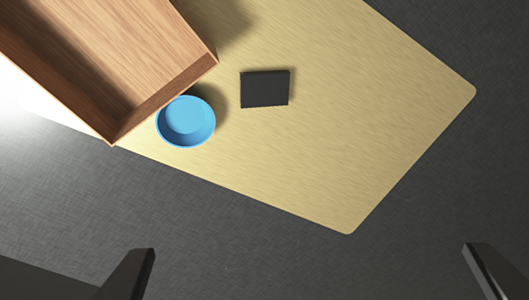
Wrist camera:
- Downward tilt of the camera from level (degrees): 56°
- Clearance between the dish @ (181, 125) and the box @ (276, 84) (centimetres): 3.4 centimetres
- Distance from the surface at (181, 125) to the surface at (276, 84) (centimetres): 12.3 centimetres
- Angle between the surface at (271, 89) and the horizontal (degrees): 0°
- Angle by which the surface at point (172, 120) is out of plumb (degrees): 90°
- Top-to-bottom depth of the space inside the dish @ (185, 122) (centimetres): 1.6 centimetres
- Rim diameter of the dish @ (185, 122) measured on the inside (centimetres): 6.3 centimetres
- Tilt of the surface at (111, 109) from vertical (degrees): 90°
